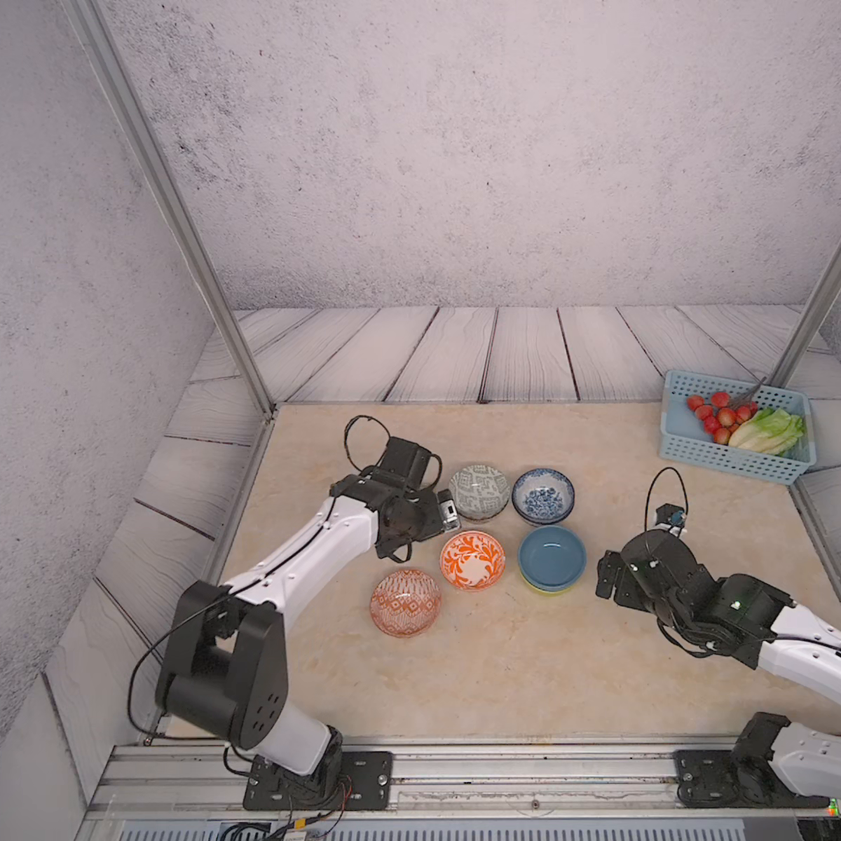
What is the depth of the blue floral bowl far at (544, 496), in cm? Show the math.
Real size ≈ 12.2 cm
Edges: (512, 496), (576, 496)
Size in the image = 576 − 512 = 64 px
Focal length ≈ 530 px
Depth = focal length × real size ÷ size in the image = 530 × 12.2 ÷ 64 = 101.0 cm
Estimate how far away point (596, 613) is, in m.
0.92
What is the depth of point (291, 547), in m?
0.53
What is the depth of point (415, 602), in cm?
91.4
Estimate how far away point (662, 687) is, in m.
0.83
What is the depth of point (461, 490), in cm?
102.8
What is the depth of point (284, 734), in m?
0.55
